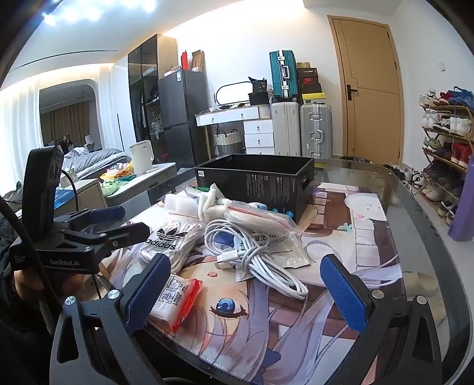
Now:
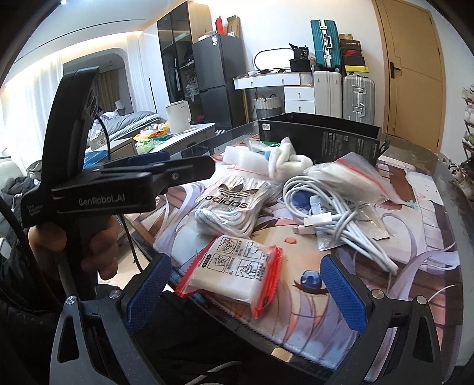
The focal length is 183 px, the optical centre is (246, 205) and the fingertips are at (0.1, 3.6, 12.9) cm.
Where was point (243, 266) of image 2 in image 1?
[164, 294]
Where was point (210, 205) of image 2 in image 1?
[148, 248]
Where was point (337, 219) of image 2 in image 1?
[242, 254]
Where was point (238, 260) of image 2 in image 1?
[162, 290]
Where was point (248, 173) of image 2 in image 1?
[184, 216]
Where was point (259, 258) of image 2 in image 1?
[177, 288]
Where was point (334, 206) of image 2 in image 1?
[243, 244]
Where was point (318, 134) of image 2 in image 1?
[243, 177]
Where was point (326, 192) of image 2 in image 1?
[238, 232]
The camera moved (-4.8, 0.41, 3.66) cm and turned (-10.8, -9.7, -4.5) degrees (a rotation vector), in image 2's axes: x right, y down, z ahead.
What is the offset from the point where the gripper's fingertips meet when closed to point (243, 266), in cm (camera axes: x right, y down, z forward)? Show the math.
Match in image 1: (164, 294)
Lens distortion: too large to triangulate
Estimated depth ≈ 11.6 cm
Right of the camera = (x - centre x) × depth / focal length = (243 - 246) × 11.6 / 183 = -0.2 cm
Down from the camera = (y - centre y) × depth / focal length = (266 - 205) × 11.6 / 183 = 3.9 cm
From the fingertips = (right, down, depth) - fingertips = (-0.2, 3.9, 11.6) - (0.1, 3.6, 12.9) = (-0.3, 0.3, -1.3) cm
Would closing now pinch that exact spot? yes
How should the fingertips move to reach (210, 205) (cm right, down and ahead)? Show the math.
Match in image 1: (148, 248)
Lens distortion: too large to triangulate
Estimated depth ≈ 17.1 cm
Right of the camera = (x - centre x) × depth / focal length = (210 - 246) × 17.1 / 183 = -3.4 cm
Down from the camera = (y - centre y) × depth / focal length = (205 - 205) × 17.1 / 183 = 0.0 cm
From the fingertips = (right, down, depth) - fingertips = (-3.4, 0.0, 17.1) - (0.1, 3.6, 12.9) = (-3.5, -3.6, 4.2) cm
Would closing now pinch that exact spot? no
